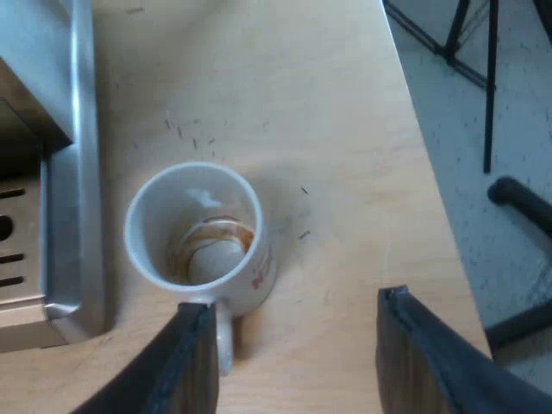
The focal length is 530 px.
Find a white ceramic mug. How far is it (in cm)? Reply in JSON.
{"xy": [191, 196], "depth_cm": 35.9}
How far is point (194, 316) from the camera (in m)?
0.115
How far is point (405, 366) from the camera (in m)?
0.100
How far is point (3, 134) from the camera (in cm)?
37.1
